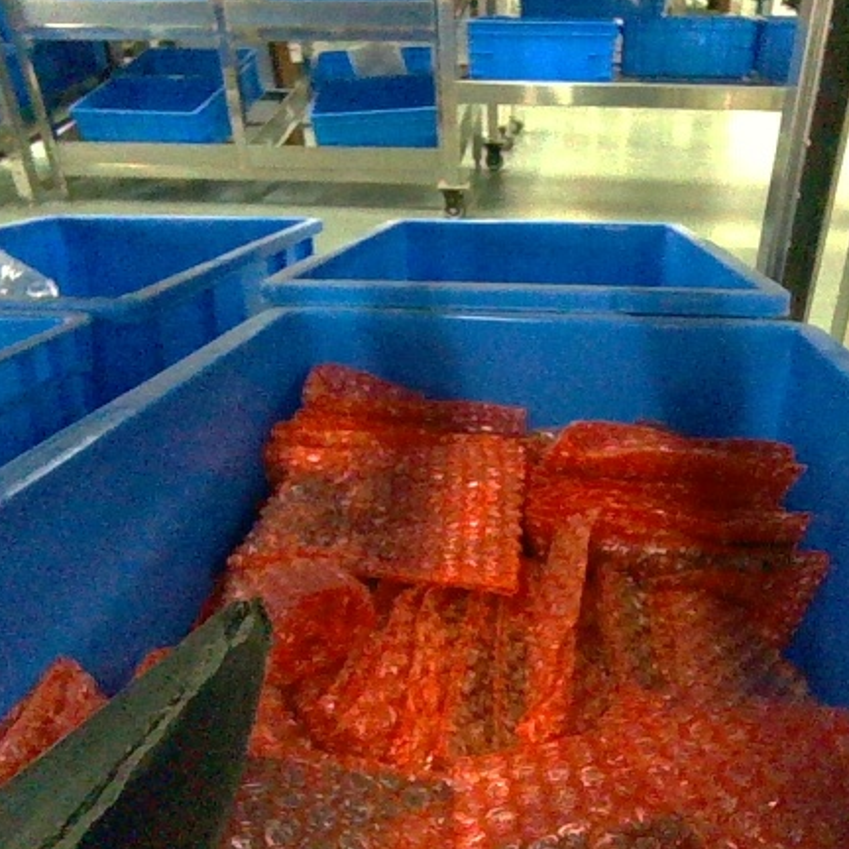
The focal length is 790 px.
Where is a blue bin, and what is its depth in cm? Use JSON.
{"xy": [447, 266], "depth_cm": 92.9}
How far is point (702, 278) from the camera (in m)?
0.72
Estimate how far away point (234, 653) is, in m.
0.09
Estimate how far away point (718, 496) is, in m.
0.42
